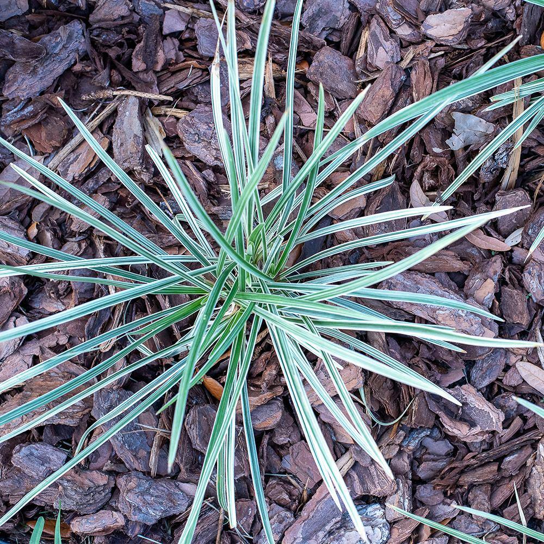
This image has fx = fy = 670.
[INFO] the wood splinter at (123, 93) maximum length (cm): 7.3
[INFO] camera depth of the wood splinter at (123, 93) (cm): 54.7
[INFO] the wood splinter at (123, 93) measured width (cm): 0.5
